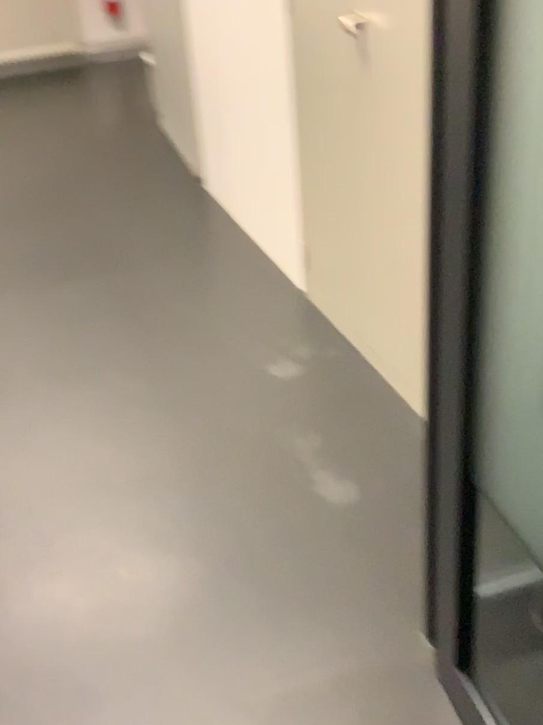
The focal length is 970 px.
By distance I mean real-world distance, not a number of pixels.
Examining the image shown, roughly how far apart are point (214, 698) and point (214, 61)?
304 cm

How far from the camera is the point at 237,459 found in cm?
256

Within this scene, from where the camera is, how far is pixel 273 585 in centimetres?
211

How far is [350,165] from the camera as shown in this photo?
9.42ft

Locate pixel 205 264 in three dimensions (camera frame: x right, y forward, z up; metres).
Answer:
(-0.26, 3.84, 0.38)

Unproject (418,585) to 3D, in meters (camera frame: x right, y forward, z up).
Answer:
(0.32, 2.07, -0.48)

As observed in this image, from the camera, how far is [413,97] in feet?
7.64

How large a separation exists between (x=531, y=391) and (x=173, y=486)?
4.43 ft

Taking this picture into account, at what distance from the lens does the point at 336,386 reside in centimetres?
287

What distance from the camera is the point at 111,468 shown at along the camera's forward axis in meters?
2.57

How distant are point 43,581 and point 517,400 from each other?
1.28 metres

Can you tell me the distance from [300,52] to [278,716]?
2.13 meters

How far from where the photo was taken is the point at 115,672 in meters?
1.91

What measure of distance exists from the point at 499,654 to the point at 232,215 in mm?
2795

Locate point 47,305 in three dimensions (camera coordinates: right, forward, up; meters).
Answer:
(-0.83, 3.59, 0.21)

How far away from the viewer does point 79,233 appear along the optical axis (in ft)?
14.1

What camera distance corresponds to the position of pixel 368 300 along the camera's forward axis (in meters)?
2.94
